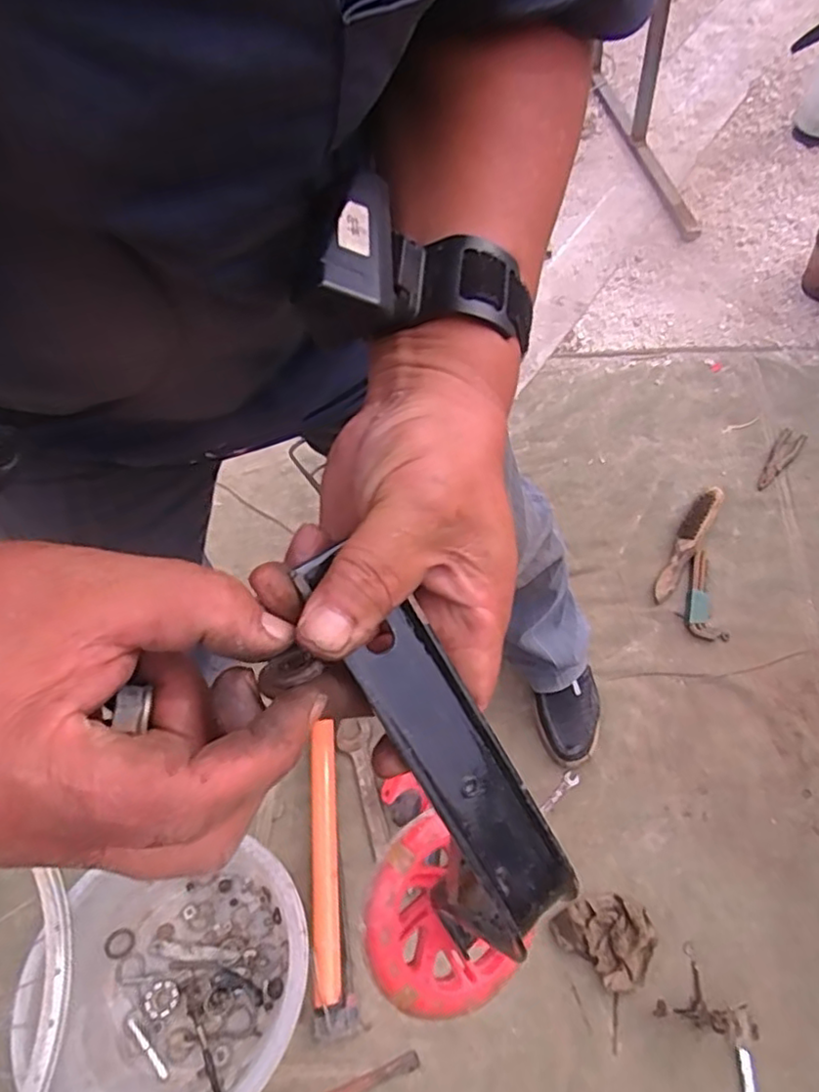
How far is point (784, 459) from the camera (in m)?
1.261
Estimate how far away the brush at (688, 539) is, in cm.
116.5
